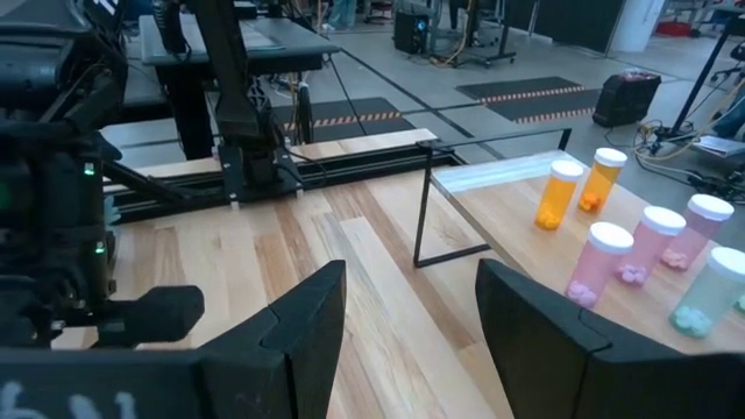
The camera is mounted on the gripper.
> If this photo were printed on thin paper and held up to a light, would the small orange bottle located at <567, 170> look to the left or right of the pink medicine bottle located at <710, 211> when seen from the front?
Left.
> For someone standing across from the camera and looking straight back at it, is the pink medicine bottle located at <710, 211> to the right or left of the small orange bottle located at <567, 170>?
Left.
